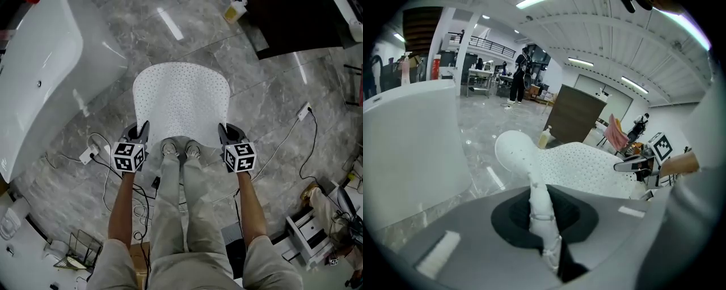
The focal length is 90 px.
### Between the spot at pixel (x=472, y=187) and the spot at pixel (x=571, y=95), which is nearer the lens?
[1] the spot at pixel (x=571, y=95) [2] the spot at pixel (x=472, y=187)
[2]

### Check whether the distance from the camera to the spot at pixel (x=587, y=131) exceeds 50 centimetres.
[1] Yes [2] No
[1]

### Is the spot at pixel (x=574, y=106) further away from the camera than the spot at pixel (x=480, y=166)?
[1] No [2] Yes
[2]

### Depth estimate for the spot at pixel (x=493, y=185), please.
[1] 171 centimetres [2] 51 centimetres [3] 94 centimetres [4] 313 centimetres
[2]

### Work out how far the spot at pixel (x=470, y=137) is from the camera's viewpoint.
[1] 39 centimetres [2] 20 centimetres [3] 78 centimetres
[3]

